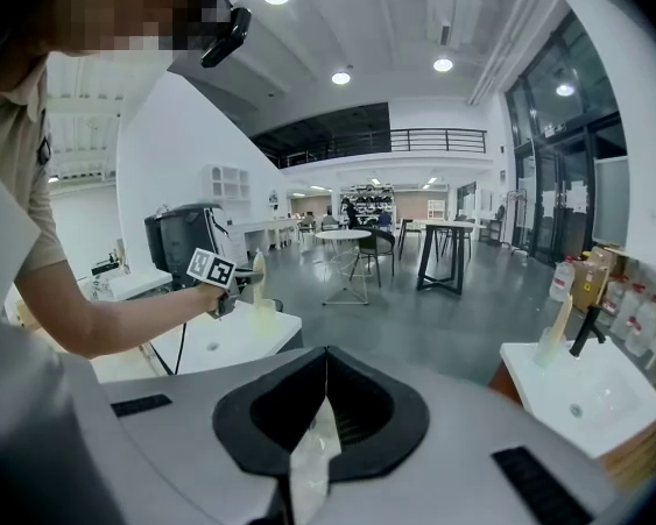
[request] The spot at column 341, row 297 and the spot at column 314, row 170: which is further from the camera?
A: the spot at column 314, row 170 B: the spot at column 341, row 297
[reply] A: the spot at column 314, row 170
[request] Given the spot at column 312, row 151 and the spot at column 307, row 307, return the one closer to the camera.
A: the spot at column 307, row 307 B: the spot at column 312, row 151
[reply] A: the spot at column 307, row 307
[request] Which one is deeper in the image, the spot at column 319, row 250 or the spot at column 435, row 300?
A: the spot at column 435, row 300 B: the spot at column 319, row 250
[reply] B: the spot at column 319, row 250
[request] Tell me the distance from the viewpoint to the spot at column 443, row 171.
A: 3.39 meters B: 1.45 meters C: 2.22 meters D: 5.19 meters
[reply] D: 5.19 meters
